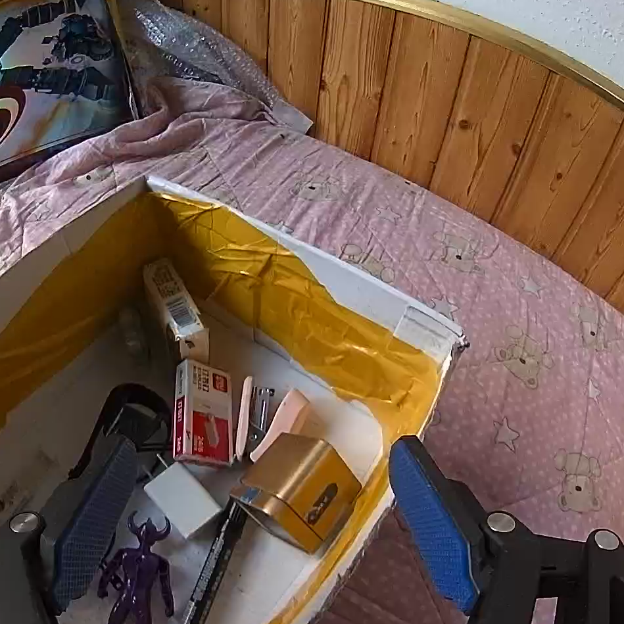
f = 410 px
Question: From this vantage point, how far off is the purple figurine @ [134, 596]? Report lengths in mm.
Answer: 196 millimetres.

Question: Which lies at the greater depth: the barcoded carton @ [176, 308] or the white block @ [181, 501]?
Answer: The barcoded carton.

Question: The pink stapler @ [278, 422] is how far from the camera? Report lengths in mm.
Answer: 254 millimetres.

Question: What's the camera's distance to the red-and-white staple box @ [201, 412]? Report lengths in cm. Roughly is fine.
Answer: 25 centimetres.

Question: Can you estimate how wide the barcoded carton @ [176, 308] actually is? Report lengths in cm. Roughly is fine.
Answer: 3 centimetres.

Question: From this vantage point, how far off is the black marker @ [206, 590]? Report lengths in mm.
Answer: 203 millimetres.

